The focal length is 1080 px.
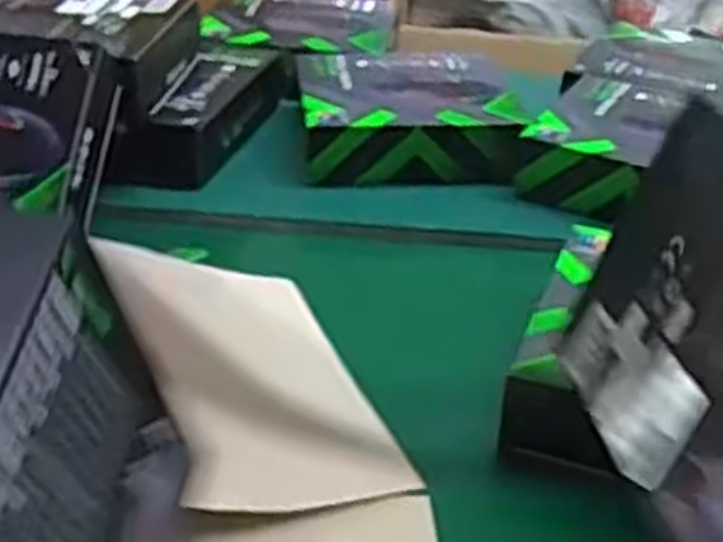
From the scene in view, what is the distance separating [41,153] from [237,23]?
35.6 centimetres

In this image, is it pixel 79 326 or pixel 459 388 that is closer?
pixel 79 326

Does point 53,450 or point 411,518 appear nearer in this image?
point 53,450

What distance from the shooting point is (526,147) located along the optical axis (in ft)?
2.82

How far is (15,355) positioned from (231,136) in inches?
24.37

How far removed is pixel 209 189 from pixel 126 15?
0.16 metres

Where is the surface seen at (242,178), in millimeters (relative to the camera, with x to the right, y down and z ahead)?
(-100, -77, 905)

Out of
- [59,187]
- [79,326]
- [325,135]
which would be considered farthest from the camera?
[325,135]

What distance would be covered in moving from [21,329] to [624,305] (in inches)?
12.63

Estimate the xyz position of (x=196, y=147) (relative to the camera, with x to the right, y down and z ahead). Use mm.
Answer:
(-127, -95, 833)

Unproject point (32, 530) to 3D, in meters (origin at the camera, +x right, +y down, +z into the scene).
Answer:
(-0.095, 0.075, 0.312)

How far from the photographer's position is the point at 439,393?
90.6 centimetres

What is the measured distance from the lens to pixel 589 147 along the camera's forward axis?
2.711 ft

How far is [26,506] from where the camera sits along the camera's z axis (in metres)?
0.31

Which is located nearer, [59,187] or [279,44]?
[59,187]

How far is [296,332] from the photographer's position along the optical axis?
64.9 cm

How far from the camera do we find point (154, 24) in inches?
34.51

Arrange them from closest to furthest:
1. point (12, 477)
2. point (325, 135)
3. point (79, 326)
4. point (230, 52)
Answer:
point (12, 477) → point (79, 326) → point (325, 135) → point (230, 52)

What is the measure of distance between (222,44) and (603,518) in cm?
57.9

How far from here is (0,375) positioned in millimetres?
291

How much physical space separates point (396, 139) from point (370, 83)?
0.09 m

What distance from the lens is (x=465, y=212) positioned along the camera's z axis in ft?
2.94

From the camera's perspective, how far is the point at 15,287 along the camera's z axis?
0.31 meters
